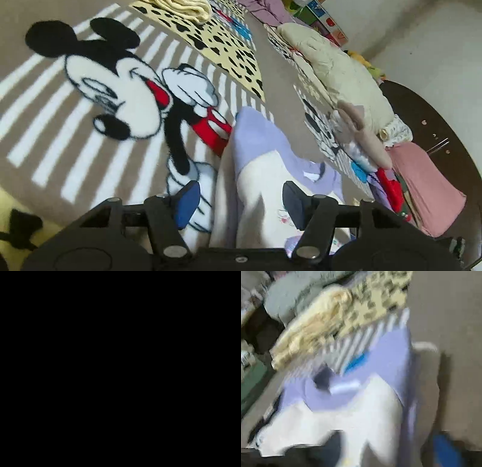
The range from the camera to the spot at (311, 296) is 86 cm.
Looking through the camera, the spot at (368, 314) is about 45 cm away.
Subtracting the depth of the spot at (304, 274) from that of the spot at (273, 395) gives -39 cm.
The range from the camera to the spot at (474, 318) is 23 cm.
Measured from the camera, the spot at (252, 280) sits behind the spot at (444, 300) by 189 cm.
